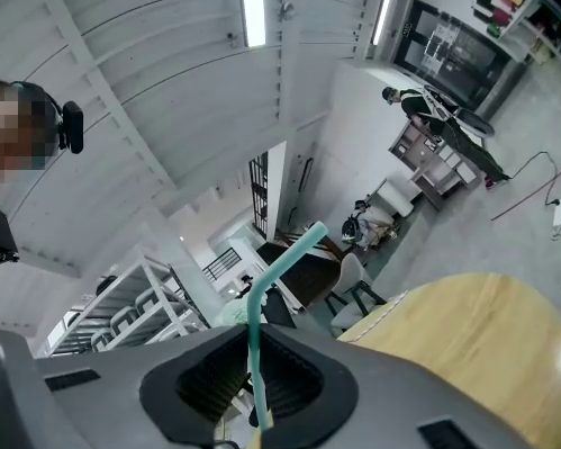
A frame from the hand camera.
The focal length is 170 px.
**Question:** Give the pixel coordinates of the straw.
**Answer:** (254,326)

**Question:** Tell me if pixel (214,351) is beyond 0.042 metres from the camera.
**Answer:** Yes

